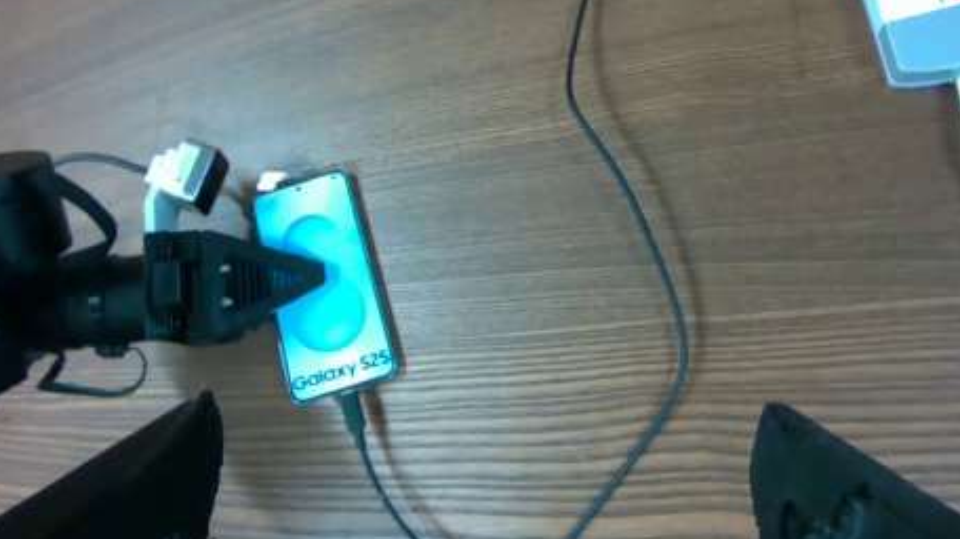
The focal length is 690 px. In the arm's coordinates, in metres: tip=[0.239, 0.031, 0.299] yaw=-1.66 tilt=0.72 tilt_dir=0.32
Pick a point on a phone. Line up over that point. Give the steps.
Phone: at (335, 342)
Spot straight below the gripper: (669, 366)
Gap right in the image ≈ -0.208 m
Gap up in the image ≈ 0.011 m
Image right, in the arm's axes = (cos(yaw), sin(yaw)) = (cos(-1.66), sin(-1.66)) = (-0.089, -0.996)
Image up, in the arm's axes = (-sin(yaw), cos(yaw)) = (0.996, -0.089)
Move = gap right · image right + gap up · image up = -0.208 · (-0.089, -0.996) + 0.011 · (0.996, -0.089) = (0.029, 0.206) m
Target = tip + move = (0.239, 0.031) + (0.029, 0.206) = (0.268, 0.237) m
Length of the move = √(0.029² + 0.206²) = 0.208 m
Already lined up (within 0.02 m)? 0.208 ≥ 0.02, so no
